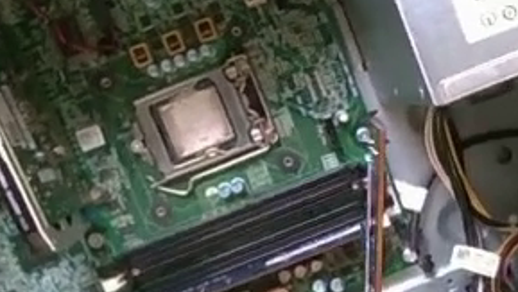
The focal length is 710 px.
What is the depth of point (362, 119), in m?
0.385
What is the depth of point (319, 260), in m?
0.385
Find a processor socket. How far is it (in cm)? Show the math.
Position in the image: (207, 122)
Edge pixels: (149, 151), (264, 101)
Apparent span = √((264 - 149)² + (151 - 101)²) = 125 px
Actual span ≈ 6.7 cm
Depth = focal length × actual span / apparent span = 710 × 6.7 / 125 = 38.1 cm
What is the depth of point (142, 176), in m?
0.385
